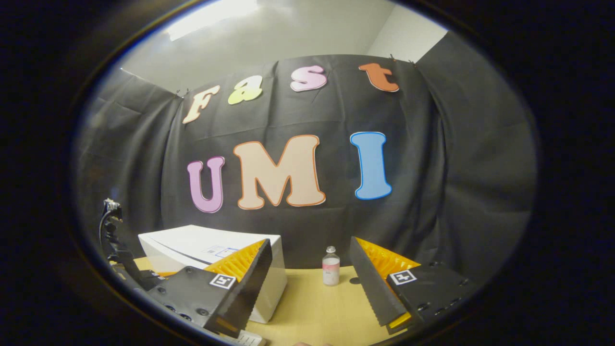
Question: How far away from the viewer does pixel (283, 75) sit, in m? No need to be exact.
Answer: Roughly 0.67 meters from the viewpoint.

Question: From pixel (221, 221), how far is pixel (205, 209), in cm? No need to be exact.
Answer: approx 12 centimeters

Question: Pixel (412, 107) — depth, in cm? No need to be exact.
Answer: Roughly 58 centimeters from the viewpoint.

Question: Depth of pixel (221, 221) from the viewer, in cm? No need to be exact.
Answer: Depth: 61 centimeters.

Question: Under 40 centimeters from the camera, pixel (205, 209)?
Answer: Nope.

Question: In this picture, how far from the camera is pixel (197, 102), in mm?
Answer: 737 millimeters.

